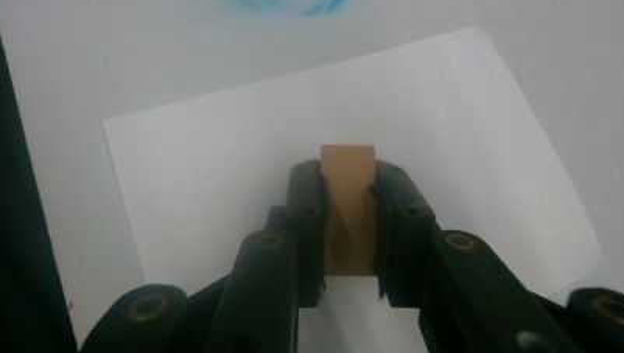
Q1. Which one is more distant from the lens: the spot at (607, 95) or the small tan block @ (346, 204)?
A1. spot at (607, 95)

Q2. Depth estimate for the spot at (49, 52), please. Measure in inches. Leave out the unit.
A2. 4.6

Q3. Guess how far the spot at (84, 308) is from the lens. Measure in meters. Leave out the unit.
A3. 0.098

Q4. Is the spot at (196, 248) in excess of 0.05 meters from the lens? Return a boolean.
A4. true

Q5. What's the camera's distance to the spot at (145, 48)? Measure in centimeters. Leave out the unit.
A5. 12.1

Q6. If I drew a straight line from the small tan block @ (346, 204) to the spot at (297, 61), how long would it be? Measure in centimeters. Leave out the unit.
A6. 6.3

